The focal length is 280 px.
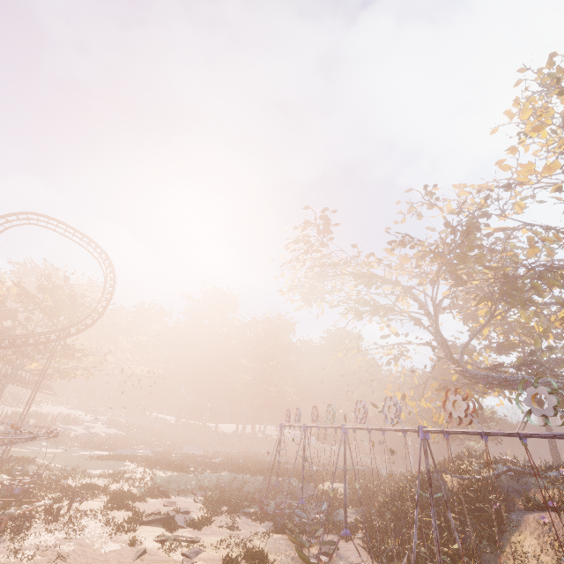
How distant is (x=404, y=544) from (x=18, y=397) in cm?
6517

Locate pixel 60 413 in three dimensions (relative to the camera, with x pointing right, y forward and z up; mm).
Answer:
(-41163, 52375, -24469)

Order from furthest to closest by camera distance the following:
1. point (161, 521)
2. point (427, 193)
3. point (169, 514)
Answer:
point (427, 193), point (169, 514), point (161, 521)

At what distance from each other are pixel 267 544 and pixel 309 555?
111 inches

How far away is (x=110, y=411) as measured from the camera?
2336 inches

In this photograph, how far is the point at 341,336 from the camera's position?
2574 inches

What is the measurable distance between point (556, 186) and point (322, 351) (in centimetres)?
4947

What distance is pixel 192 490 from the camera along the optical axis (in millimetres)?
24953

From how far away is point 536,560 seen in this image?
38.1ft

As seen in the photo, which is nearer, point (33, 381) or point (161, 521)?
point (161, 521)

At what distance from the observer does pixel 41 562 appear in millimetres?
10812

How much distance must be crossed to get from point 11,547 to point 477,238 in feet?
108

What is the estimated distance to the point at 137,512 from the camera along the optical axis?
17484 millimetres

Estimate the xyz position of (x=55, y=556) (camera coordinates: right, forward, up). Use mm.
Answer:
(-9153, 11375, -11073)

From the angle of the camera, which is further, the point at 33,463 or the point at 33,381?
the point at 33,381

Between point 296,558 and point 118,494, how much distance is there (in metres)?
13.6

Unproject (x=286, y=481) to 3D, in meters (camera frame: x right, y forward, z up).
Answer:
(0.51, 29.59, -20.95)

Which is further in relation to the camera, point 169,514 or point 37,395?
point 37,395

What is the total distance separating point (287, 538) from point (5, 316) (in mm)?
39083

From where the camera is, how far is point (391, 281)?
2809 cm

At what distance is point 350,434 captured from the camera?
150 feet

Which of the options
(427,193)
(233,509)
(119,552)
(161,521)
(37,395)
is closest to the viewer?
(119,552)

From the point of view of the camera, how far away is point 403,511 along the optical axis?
17703mm
